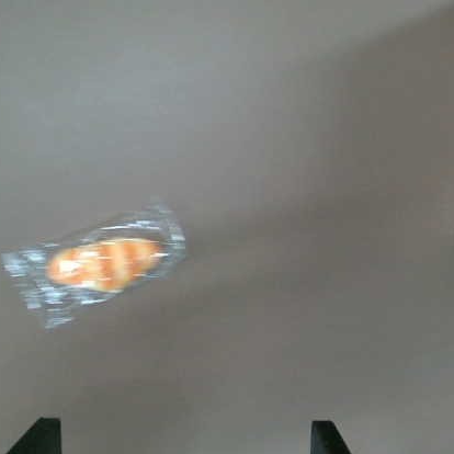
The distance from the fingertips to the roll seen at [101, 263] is 0.360 m.
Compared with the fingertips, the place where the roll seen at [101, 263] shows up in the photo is higher.
